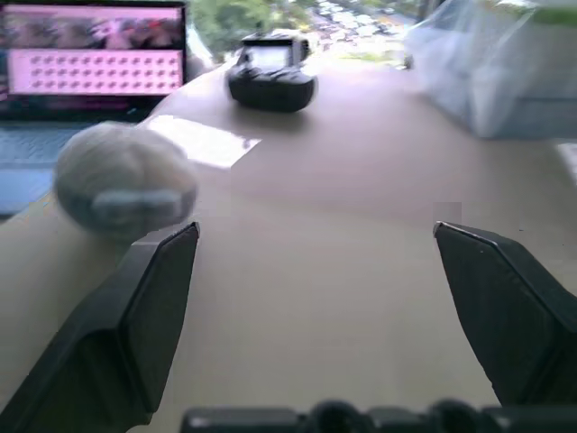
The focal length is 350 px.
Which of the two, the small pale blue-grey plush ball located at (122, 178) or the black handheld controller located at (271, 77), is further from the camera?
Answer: black handheld controller
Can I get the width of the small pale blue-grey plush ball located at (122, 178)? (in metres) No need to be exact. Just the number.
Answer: 0.09
